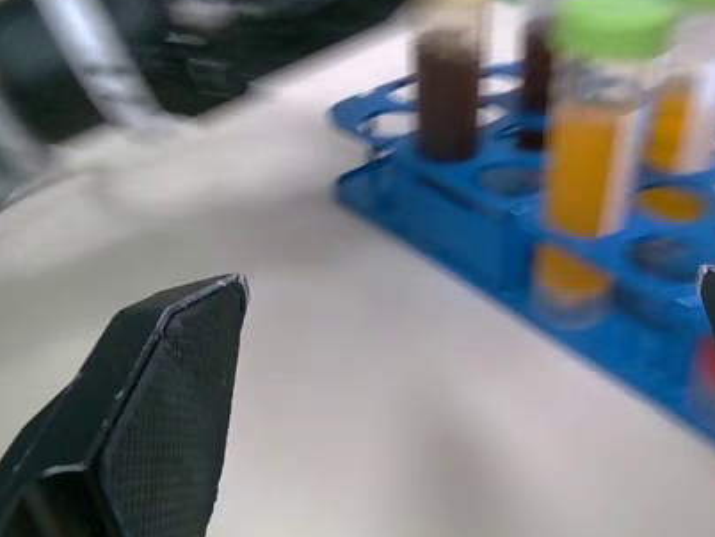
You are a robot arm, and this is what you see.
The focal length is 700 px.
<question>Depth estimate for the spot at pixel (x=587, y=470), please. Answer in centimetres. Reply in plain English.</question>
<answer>From the viewpoint of this photo, the spot at pixel (x=587, y=470) is 21.1 cm away.</answer>
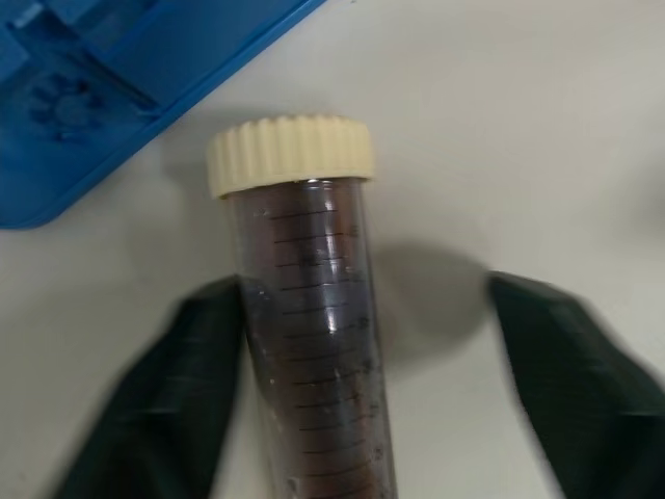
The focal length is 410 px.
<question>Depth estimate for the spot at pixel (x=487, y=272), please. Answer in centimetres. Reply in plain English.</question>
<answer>From the viewpoint of this photo, the spot at pixel (x=487, y=272) is 10.7 cm away.</answer>
